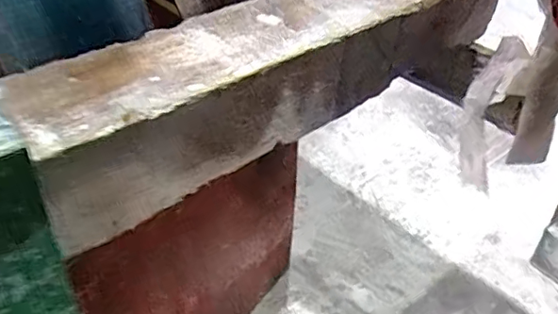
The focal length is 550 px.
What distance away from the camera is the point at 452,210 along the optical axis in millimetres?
1205

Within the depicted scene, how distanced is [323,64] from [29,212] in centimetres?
29.9

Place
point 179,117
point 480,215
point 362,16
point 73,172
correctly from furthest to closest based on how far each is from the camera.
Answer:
point 480,215 → point 362,16 → point 179,117 → point 73,172

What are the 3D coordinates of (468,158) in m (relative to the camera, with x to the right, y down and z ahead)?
(0.217, 0.002, 0.624)

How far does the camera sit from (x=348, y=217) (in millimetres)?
1192

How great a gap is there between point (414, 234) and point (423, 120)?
15.69 inches

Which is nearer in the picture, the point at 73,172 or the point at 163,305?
the point at 73,172

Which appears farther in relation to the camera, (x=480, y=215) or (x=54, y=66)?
(x=480, y=215)

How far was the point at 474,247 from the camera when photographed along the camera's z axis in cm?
113.4

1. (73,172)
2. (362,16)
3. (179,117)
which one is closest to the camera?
(73,172)

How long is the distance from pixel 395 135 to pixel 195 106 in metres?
1.069

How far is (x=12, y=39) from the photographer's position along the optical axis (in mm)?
546

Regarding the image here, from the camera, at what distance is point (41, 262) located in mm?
227

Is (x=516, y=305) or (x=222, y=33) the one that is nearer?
(x=222, y=33)

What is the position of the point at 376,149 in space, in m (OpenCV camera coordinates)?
(0.240, -0.019, 1.352)

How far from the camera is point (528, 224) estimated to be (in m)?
1.157

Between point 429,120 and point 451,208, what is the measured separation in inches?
12.53

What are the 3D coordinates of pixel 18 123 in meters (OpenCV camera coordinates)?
(-0.152, -0.020, 0.330)

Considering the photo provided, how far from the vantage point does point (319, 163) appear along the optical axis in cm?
128.7

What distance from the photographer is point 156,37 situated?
429mm

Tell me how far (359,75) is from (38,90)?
0.276 meters

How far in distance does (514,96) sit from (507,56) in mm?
48

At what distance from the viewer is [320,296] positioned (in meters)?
1.031
